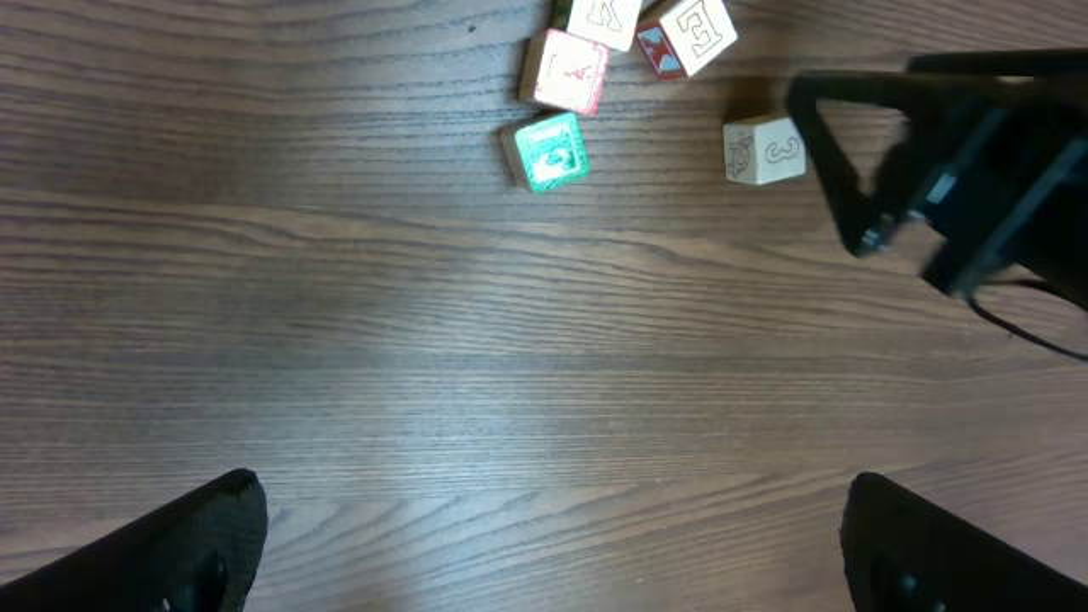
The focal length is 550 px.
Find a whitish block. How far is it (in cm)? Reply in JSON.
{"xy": [765, 145], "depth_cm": 27.6}
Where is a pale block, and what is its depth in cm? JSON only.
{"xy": [568, 58], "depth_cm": 23.6}
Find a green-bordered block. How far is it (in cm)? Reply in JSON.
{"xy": [546, 145], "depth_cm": 24.5}
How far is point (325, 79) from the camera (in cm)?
24.0
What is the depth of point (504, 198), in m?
0.278
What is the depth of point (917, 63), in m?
0.266
